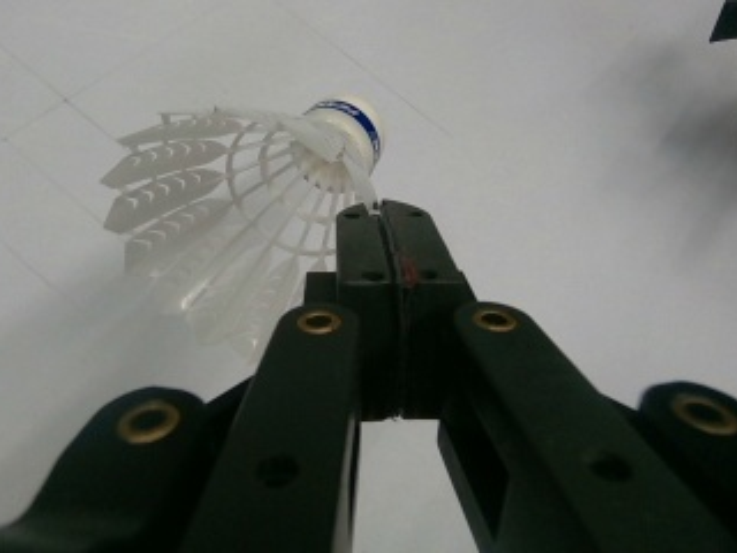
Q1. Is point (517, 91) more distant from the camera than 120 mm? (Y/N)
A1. Y

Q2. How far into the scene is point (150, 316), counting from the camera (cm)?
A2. 18.9 cm

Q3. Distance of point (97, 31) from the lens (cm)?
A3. 23.4 cm

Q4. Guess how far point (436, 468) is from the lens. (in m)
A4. 0.193 m

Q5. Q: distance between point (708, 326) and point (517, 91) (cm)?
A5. 15.9 cm

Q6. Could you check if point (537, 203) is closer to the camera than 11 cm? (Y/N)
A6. N

